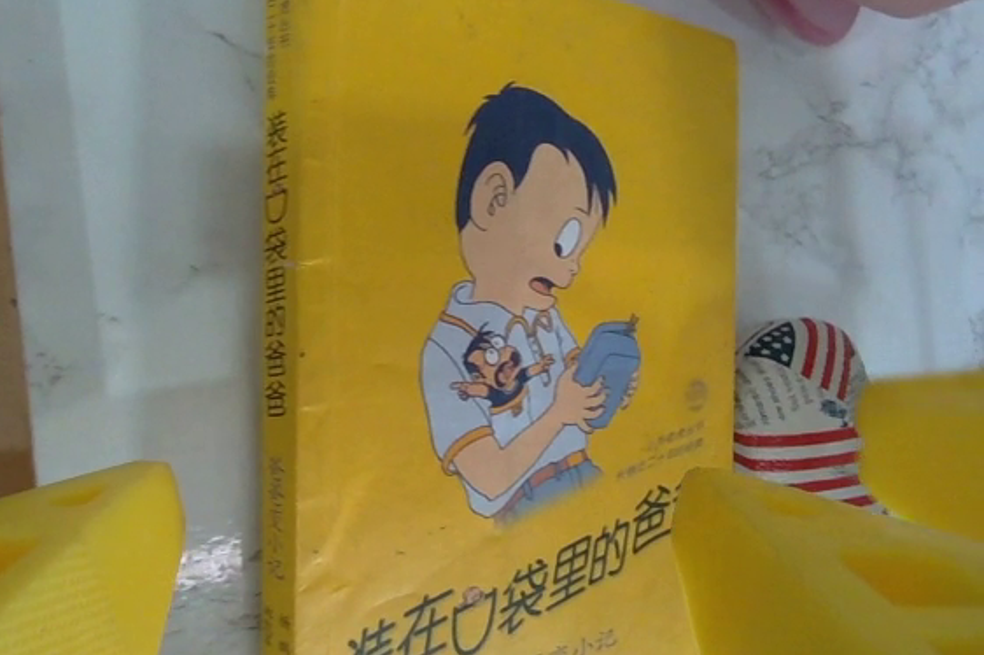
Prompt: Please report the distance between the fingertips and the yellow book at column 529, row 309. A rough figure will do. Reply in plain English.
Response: Straight-line range from the fingertips to the yellow book at column 529, row 309: 8 cm.

